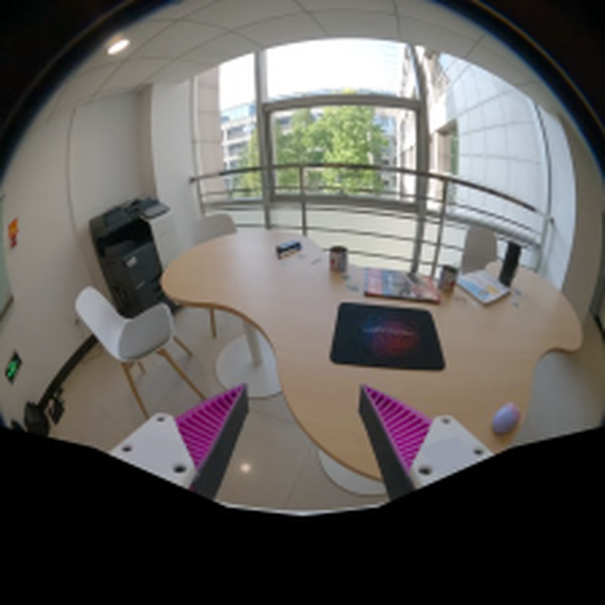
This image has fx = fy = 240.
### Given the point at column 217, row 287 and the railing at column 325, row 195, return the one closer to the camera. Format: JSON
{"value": "point at column 217, row 287"}

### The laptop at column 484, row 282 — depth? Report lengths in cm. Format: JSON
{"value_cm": 79.4}

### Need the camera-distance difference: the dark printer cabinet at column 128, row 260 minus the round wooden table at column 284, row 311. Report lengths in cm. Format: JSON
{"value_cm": 67.0}

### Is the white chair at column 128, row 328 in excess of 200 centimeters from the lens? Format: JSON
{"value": false}

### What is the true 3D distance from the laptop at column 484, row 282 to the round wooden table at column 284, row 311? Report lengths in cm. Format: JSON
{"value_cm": 85.4}

